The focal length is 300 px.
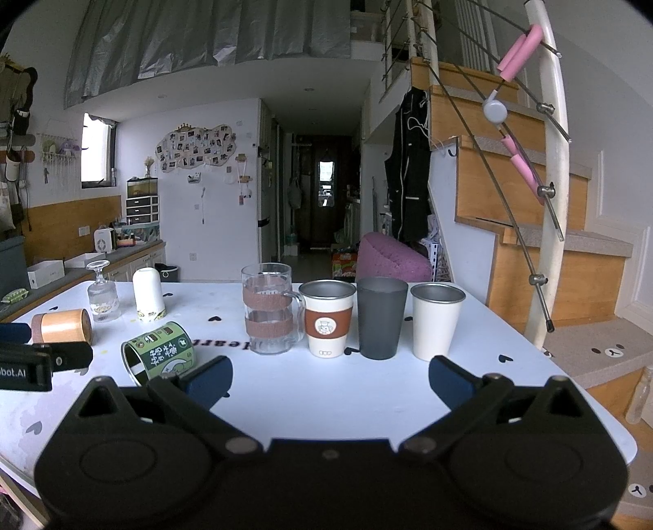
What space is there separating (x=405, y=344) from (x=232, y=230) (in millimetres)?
2756

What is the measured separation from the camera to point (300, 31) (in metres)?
1.554

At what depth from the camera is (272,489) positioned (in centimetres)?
4.3

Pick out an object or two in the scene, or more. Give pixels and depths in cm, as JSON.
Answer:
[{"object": "green cup", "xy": [161, 353], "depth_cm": 32.8}, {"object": "staircase", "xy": [530, 228], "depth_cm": 57.3}]

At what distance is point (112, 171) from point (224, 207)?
1.509 metres

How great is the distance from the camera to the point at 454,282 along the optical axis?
853mm

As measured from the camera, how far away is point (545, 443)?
0.046m

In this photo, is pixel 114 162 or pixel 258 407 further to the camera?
pixel 114 162

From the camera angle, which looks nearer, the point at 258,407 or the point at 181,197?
the point at 258,407

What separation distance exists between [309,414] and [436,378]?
0.811 ft

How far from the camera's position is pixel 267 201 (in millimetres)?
3273

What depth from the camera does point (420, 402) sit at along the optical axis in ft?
1.125

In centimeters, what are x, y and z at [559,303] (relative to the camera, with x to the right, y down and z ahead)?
(61.3, 5.7, 65.6)

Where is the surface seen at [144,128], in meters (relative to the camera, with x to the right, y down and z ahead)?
(-2.068, -1.692, 2.542)

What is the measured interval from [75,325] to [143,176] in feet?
10.045

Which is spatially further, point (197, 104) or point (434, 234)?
point (197, 104)

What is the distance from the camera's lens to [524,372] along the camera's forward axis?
382 millimetres

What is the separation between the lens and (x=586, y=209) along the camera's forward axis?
31.82 inches
